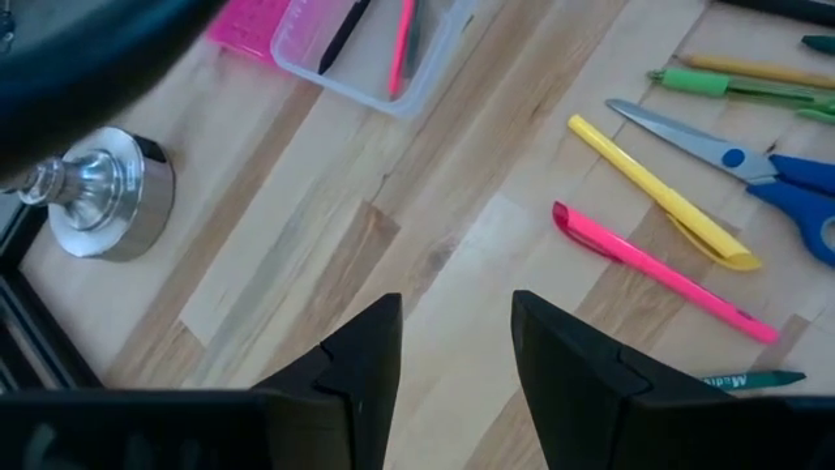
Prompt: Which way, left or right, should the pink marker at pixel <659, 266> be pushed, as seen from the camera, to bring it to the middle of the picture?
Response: Left

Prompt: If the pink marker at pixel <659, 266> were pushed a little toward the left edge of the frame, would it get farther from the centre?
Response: No

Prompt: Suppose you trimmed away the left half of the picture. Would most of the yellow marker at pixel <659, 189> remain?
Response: Yes

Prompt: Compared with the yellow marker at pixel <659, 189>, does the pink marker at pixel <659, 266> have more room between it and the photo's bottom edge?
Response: No

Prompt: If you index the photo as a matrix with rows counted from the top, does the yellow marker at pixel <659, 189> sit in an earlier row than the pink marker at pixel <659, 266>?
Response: Yes

